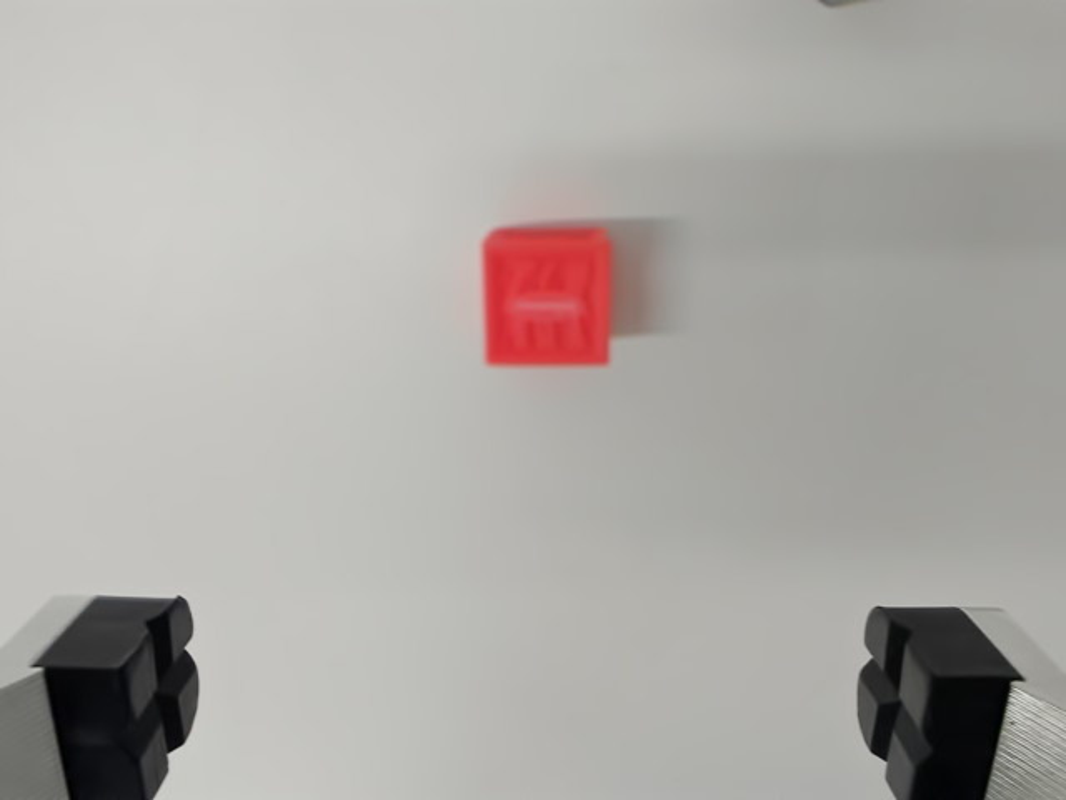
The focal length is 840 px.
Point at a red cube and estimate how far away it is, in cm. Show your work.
Location: (545, 274)
Edge pixels: (485, 296), (610, 296)
Size in pixels = 610 − 485 = 125 px
Real size ≈ 5.3 cm
Distance from the camera = focal length × real size / size in pixels = 840 × 5.3 / 125 = 35.6 cm
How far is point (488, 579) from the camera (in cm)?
44.9
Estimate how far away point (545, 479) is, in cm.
43.2
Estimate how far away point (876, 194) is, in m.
0.391
